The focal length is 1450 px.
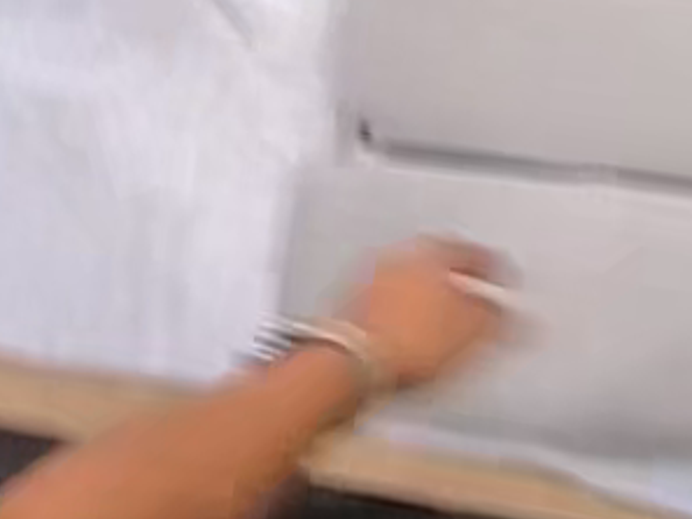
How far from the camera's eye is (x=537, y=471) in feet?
4.286

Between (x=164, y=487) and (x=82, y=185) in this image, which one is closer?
(x=164, y=487)

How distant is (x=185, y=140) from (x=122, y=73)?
0.093m

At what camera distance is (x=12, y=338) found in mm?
1383

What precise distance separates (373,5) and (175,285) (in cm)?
32.5

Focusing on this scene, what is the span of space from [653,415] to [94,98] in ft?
1.992

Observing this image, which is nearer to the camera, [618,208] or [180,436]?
[180,436]

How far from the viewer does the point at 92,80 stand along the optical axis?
1411 mm

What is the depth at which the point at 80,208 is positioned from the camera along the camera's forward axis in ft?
4.584

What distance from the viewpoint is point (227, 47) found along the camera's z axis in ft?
4.578

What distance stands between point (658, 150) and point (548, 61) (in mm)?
135

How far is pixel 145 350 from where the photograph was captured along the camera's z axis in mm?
1371

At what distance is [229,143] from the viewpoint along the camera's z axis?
4.541ft

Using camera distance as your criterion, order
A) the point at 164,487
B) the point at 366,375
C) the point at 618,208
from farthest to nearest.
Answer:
1. the point at 618,208
2. the point at 366,375
3. the point at 164,487

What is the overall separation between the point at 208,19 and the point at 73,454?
38.09 inches

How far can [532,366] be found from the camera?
1.302m

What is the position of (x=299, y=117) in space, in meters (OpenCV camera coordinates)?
(-0.044, -0.134, 1.372)

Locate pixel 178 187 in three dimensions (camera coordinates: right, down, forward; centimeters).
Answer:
(-16.1, -6.9, 138.7)

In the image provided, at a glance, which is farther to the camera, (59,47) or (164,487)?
(59,47)

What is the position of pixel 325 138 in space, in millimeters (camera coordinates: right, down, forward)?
(-20, -114, 1365)

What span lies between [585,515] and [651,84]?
1.351ft

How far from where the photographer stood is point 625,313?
129.8 centimetres

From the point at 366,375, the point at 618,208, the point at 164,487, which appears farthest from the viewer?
the point at 618,208
